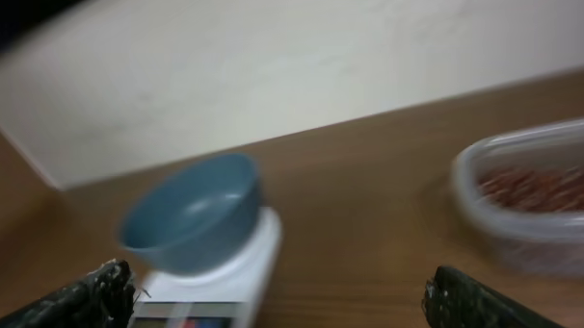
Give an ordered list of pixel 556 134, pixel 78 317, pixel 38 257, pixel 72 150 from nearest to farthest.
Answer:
pixel 78 317 < pixel 556 134 < pixel 38 257 < pixel 72 150

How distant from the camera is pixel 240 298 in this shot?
0.302 m

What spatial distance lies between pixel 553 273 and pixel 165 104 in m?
0.714

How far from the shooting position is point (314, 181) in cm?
48.0

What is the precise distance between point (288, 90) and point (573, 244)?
1.648 ft

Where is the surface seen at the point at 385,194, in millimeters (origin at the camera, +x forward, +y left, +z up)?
(395, -118, -39)

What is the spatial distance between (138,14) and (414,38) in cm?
52.5

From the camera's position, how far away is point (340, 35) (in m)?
0.548

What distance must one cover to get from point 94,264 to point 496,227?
54.6 centimetres

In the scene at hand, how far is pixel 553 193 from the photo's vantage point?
25.1cm

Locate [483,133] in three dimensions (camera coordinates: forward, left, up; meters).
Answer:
(0.435, -0.264, 0.043)

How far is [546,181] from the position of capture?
0.264m

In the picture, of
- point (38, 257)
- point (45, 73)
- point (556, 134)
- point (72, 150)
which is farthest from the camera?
point (72, 150)

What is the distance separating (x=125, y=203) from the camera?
66.7 centimetres

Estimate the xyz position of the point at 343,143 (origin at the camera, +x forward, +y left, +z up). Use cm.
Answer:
(55.1, -9.0, 3.5)

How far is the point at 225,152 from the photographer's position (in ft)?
2.346

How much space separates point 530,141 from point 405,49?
31.6 cm

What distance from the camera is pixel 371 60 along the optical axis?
56.0 centimetres

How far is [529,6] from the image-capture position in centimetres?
46.8

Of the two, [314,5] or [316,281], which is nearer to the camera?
[316,281]

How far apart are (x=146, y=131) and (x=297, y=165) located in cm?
44.4

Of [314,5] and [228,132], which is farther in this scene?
[228,132]

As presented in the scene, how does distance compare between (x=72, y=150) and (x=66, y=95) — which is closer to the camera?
(x=66, y=95)
